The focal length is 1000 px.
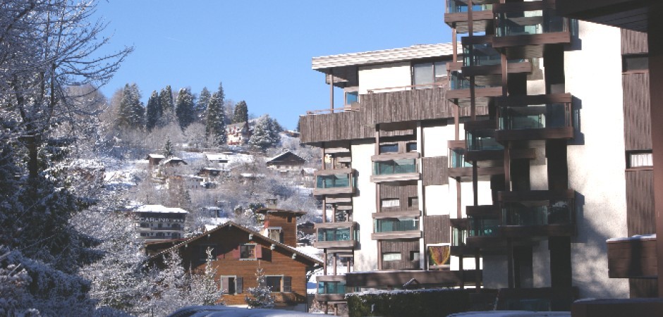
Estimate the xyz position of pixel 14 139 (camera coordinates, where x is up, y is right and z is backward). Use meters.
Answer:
(0.30, -4.84, -15.19)

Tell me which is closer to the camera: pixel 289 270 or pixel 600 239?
pixel 600 239

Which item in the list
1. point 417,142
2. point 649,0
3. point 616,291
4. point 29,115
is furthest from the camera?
point 417,142

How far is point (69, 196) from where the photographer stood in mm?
20109

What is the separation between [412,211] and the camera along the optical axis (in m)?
56.6

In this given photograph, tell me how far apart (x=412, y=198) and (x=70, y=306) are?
42.4 meters

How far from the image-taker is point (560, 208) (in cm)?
3406

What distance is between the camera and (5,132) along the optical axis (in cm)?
1466

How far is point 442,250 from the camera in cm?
5569

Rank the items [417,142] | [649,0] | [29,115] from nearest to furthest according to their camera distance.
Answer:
[649,0] < [29,115] < [417,142]

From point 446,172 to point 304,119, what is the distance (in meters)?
10.6

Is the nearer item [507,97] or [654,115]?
[654,115]

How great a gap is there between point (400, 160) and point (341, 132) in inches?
242

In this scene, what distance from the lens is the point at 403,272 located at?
176ft

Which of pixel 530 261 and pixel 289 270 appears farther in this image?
pixel 289 270

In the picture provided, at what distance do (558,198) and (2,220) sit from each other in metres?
21.4

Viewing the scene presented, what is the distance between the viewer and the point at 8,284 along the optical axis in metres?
13.2

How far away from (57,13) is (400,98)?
42.7 meters

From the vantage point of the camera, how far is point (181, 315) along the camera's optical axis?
22.4 meters

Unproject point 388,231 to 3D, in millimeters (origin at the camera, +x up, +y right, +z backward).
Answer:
(-4134, 3255, -56344)

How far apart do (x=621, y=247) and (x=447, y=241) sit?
39576 mm

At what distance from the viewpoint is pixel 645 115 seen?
34094 millimetres

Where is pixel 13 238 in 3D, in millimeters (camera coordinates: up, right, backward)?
(-1457, -5783, -18109)
